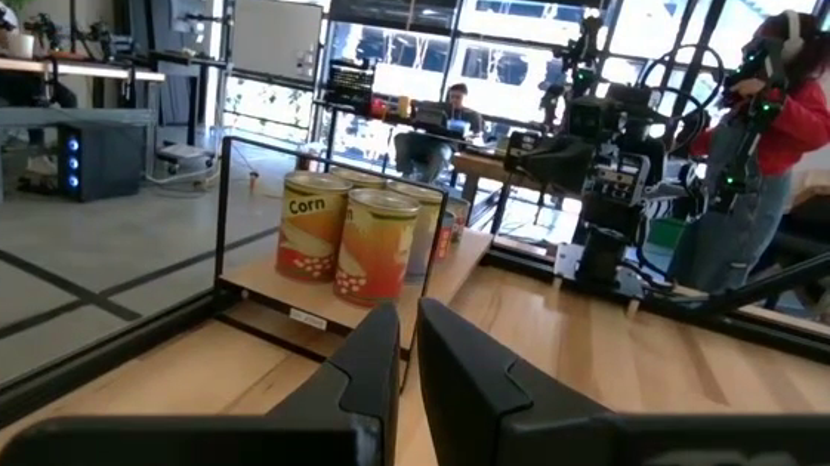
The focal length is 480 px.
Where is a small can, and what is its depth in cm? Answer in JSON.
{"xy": [315, 190], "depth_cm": 44.8}
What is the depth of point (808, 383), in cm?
55.0
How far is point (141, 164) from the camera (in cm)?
324.0
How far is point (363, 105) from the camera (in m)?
3.806
